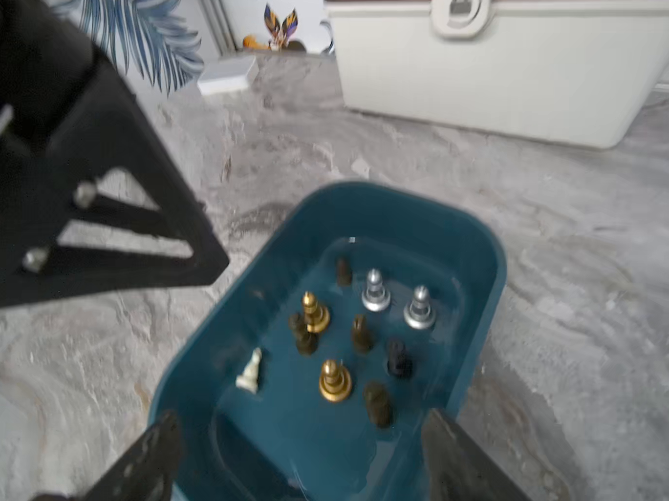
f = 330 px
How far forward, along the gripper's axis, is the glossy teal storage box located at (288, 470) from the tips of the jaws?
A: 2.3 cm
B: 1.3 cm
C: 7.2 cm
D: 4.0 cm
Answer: C
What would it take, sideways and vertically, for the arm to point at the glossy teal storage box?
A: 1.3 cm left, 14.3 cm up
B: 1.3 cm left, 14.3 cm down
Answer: B
